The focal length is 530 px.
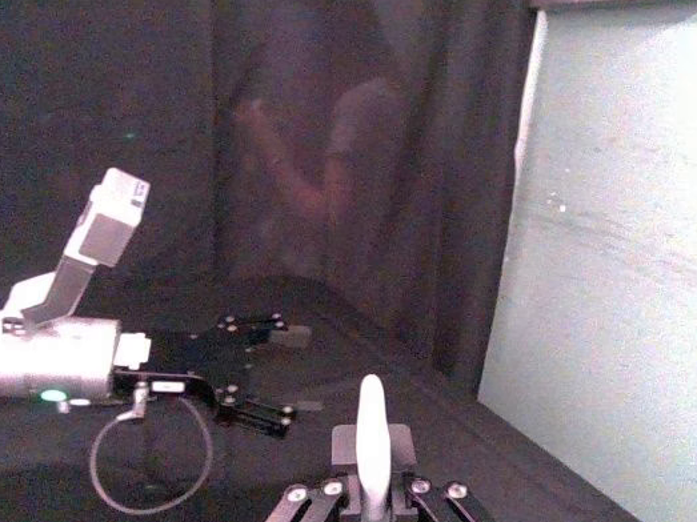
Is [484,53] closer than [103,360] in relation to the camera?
No

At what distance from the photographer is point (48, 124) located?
684 mm

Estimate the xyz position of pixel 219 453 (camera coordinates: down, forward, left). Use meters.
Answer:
(0.174, 0.476, 0.117)

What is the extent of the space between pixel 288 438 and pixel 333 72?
1.809ft

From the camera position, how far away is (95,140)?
28.04 inches

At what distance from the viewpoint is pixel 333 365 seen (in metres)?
0.649

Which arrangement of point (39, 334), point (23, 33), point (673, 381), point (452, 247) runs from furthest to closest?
point (452, 247)
point (673, 381)
point (23, 33)
point (39, 334)

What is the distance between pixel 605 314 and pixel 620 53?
14.76 inches

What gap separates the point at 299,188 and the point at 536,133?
399 mm

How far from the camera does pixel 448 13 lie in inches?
31.64

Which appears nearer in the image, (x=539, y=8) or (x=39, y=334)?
(x=39, y=334)

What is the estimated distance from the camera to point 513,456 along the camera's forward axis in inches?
20.30

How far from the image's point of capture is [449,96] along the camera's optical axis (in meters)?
0.842

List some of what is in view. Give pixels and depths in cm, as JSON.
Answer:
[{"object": "black curtain", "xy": [71, 57], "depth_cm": 66.3}]

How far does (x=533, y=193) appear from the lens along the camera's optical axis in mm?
876

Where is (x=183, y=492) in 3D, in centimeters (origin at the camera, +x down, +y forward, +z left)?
(18.7, 42.6, 13.4)

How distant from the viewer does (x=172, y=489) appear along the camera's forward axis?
0.427 m

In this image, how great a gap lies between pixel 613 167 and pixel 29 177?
0.819 metres
